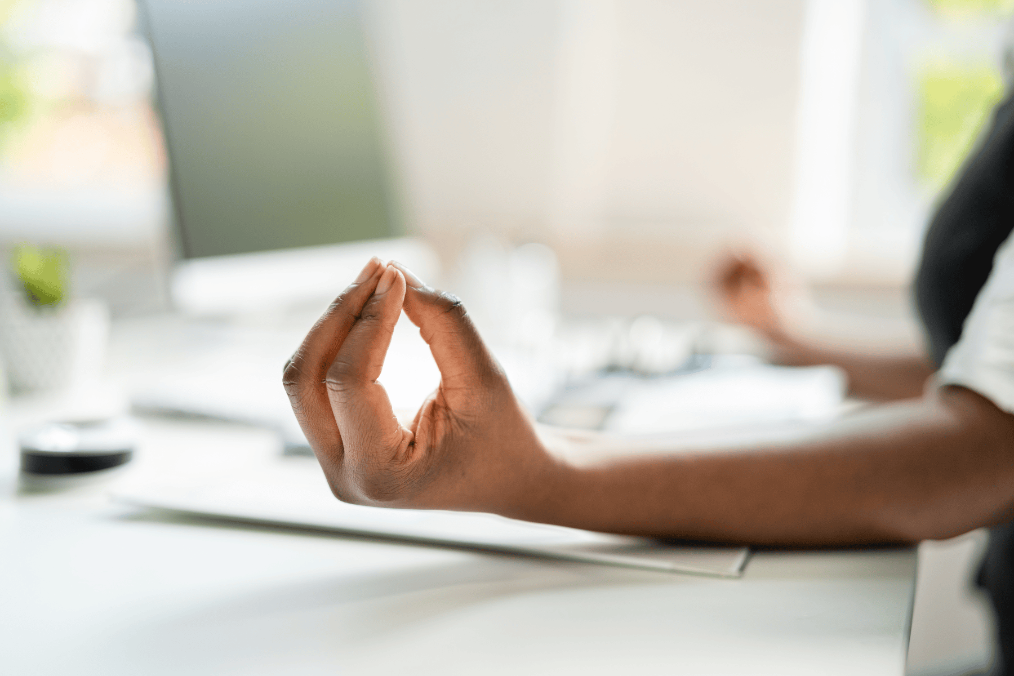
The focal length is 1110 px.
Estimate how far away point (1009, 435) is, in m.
0.55
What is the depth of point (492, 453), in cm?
50.3
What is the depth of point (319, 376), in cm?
48.0
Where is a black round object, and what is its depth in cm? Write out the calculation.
Position in the image: (76, 447)
Edges: (21, 454), (133, 440)
Size in pixels = √((133 − 21)² + (454 − 440)²) = 113 px
Actual size ≈ 6.5 cm
Depth = focal length × actual size / size in pixels = 1110 × 6.5 / 113 = 63.8 cm
